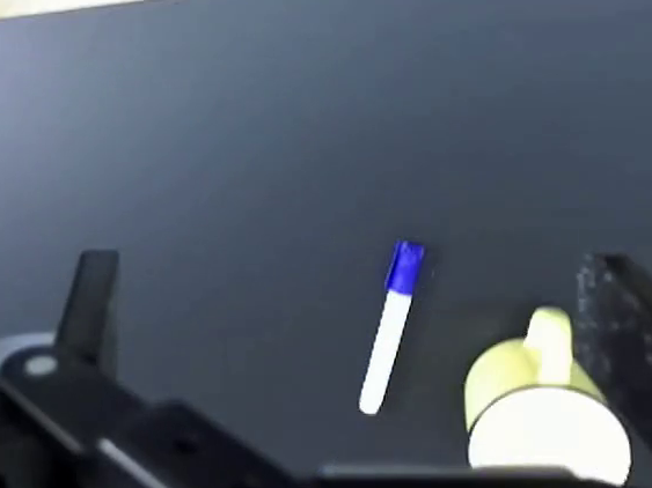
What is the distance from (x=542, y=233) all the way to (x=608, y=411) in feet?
0.405

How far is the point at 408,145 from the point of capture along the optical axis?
591 mm

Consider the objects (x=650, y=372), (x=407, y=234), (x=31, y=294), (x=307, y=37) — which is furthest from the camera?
(x=31, y=294)

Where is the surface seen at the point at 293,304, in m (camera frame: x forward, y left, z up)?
(0.635, 0.025, -0.045)

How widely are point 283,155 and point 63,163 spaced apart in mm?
167

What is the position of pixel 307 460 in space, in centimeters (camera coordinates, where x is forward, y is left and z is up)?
(67.5, 1.7, -16.7)

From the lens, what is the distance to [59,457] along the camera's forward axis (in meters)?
0.104

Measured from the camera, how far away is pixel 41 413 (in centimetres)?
10.3

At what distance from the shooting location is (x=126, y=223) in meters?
0.626

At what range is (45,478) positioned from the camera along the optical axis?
11.3 cm

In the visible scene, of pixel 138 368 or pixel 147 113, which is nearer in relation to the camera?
pixel 147 113

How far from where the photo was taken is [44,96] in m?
0.600

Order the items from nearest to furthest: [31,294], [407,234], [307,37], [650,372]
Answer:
1. [650,372]
2. [307,37]
3. [407,234]
4. [31,294]

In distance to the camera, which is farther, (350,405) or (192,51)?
(350,405)

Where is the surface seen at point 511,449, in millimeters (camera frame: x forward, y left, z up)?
(554, -110, -125)

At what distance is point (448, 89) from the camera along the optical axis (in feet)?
1.894

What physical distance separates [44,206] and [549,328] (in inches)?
14.40

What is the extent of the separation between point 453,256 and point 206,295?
18.1 centimetres

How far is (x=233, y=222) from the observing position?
61.8 centimetres

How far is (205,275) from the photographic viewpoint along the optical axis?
24.94 inches

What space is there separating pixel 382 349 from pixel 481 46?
221 millimetres

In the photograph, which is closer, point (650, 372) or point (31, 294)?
point (650, 372)

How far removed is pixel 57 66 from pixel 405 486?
0.556m
